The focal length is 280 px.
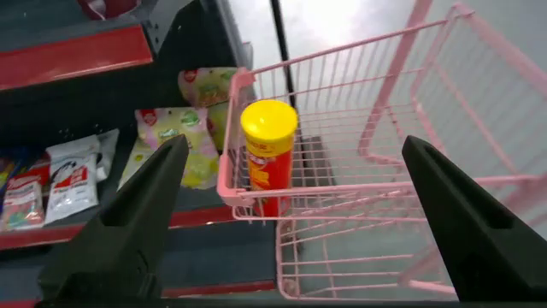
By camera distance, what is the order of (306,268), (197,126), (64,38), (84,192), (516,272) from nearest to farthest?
(516,272) → (64,38) → (197,126) → (84,192) → (306,268)

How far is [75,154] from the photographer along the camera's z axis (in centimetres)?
76.4

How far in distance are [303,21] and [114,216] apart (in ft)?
7.552

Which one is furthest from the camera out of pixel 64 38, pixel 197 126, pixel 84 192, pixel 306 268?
pixel 306 268

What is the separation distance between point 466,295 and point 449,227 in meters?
0.020

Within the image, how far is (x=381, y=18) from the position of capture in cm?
199.6

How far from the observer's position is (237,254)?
965mm

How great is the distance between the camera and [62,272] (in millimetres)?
63

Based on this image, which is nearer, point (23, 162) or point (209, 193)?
point (209, 193)

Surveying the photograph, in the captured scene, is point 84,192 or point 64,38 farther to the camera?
point 84,192

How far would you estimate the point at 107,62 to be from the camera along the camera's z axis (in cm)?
33.7

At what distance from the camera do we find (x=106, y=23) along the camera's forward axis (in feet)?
1.085

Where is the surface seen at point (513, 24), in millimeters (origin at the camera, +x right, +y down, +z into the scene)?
(1534, -832, 1761)

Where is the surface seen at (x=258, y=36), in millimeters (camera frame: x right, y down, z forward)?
(-87, -857, 2011)

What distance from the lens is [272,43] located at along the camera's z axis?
6.330ft

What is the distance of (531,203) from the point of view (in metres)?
0.322

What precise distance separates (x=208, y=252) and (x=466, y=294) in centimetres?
99.6

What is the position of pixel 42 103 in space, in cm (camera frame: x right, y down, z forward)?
(-62.0, -14.1, 76.1)

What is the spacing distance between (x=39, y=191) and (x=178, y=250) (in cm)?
46.6

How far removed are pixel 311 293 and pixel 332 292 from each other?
72mm

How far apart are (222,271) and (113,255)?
37.71 inches

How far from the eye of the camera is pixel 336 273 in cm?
98.5
